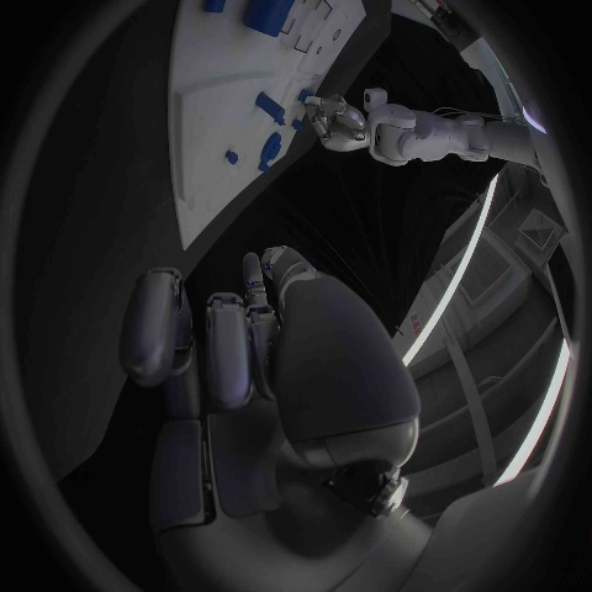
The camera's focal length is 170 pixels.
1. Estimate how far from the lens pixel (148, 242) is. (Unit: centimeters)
15.4
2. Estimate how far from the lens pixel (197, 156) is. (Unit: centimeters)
13.3
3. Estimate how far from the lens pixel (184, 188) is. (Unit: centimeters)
14.7
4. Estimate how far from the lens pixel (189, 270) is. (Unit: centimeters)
32.6
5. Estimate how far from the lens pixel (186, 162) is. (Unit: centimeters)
12.5
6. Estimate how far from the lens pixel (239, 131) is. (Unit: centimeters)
16.4
